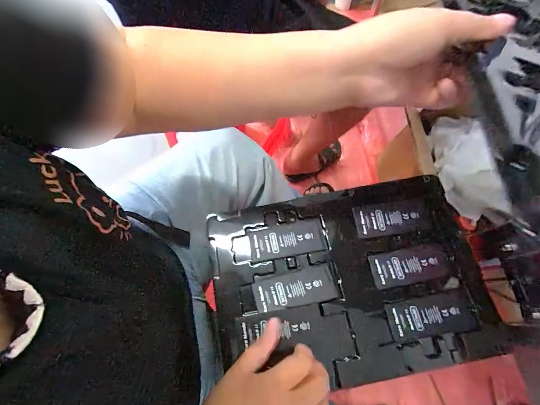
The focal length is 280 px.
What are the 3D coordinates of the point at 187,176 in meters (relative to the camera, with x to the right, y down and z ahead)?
(-0.137, -0.043, 0.464)

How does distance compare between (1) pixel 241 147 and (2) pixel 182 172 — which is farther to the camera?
(1) pixel 241 147

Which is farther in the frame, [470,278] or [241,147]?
[241,147]

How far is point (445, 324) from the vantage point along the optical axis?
1.138ft

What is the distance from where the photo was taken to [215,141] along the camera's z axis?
49.0 cm

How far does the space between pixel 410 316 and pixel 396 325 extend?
21 millimetres

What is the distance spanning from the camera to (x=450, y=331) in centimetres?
34.4

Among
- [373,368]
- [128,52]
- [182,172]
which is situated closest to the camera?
[128,52]

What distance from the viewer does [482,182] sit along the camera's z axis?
0.712 m

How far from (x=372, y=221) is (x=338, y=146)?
69.6 centimetres

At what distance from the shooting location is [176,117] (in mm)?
266

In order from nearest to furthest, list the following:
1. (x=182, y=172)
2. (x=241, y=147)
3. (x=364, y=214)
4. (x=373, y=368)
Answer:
(x=373, y=368) → (x=364, y=214) → (x=182, y=172) → (x=241, y=147)

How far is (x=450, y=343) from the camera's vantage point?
1.118ft

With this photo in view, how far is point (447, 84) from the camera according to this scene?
0.705ft

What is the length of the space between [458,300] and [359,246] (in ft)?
0.422

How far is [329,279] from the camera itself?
36.1cm

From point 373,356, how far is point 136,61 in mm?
392

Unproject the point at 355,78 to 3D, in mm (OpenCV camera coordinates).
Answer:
(62, -91, 207)

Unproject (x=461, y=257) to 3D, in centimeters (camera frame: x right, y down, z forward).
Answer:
(24.1, 7.0, 37.1)

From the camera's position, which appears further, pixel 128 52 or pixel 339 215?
pixel 339 215

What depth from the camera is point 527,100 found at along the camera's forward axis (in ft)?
0.720

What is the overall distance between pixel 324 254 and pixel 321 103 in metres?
0.209

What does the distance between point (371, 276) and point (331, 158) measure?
2.481ft
